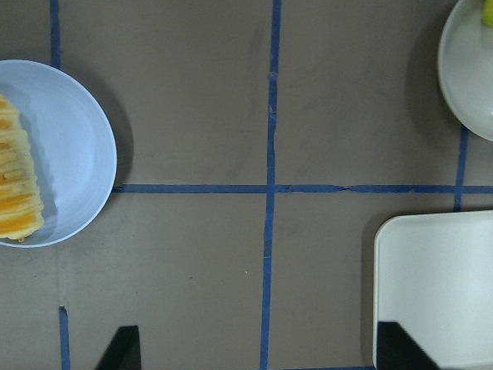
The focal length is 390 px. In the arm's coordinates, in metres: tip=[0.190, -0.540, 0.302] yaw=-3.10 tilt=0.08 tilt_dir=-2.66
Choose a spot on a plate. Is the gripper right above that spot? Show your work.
Plate: pixel (66, 124)
Going straight down, the gripper lands at: (218, 221)
Gap right in the picture ≈ -0.166 m
Gap up in the picture ≈ 0.117 m
Picture right, in the arm's axes = (cos(yaw), sin(yaw)) = (cos(-3.10), sin(-3.10)) = (-0.999, -0.042)
Picture up, in the arm's axes = (-sin(yaw), cos(yaw)) = (0.042, -0.999)
Move = gap right · picture right + gap up · picture up = -0.166 · (-0.999, -0.042) + 0.117 · (0.042, -0.999) = (0.171, -0.110) m
Goal = tip + move = (0.190, -0.540) + (0.171, -0.110) = (0.361, -0.650) m
Distance to move = √(0.171² + (-0.110)²) = 0.203 m
Lined up (within 0.02 m)? 0.203 ≥ 0.02, so no
